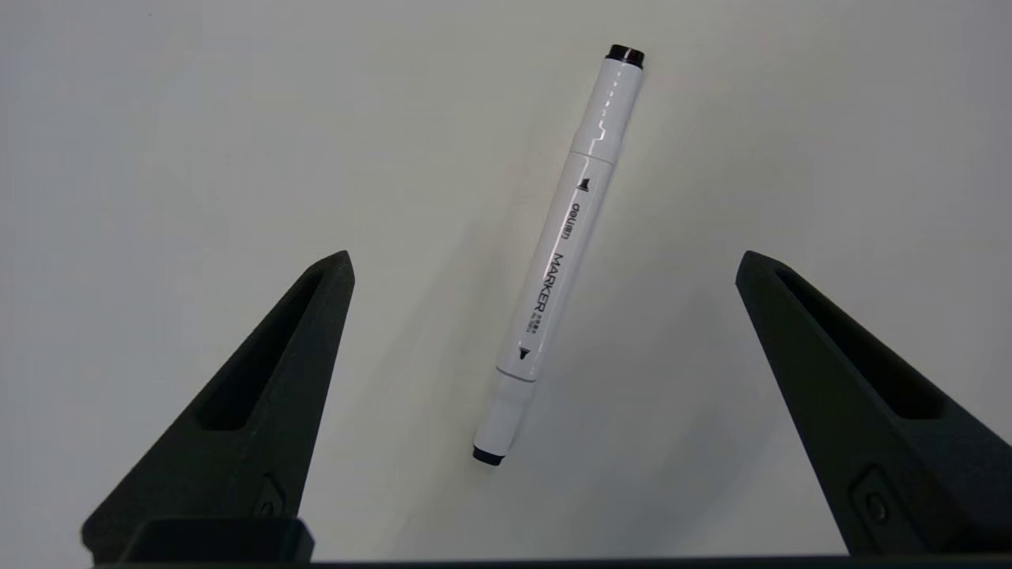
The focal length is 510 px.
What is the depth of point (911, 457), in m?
0.068
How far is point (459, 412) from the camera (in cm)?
20.0
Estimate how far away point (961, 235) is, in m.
0.164
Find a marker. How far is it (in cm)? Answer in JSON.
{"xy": [595, 147], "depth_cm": 16.9}
